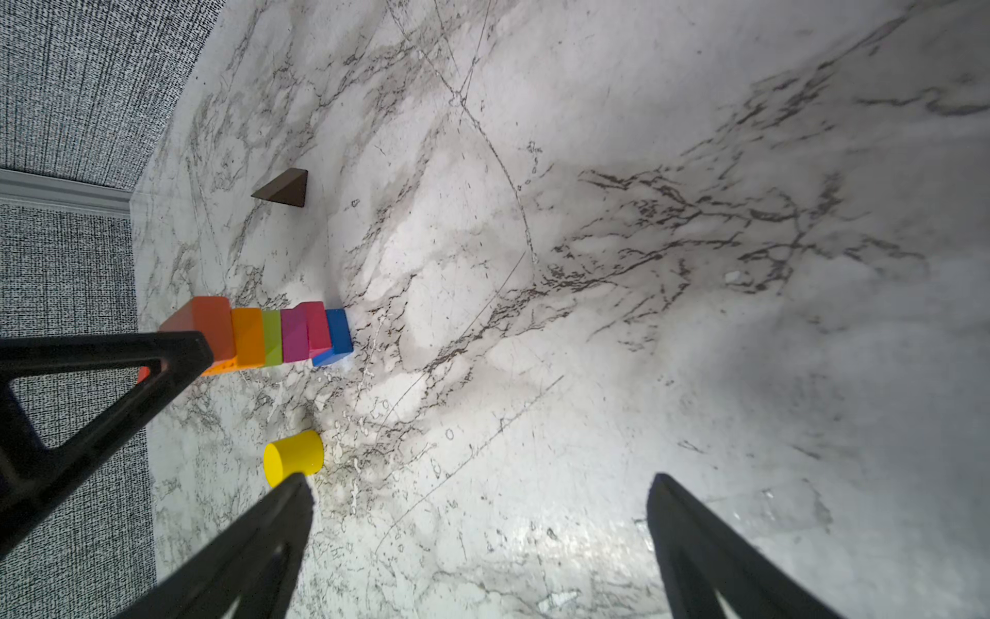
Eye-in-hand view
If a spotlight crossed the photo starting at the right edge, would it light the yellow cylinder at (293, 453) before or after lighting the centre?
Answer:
After
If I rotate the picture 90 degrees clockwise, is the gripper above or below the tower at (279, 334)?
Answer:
Below
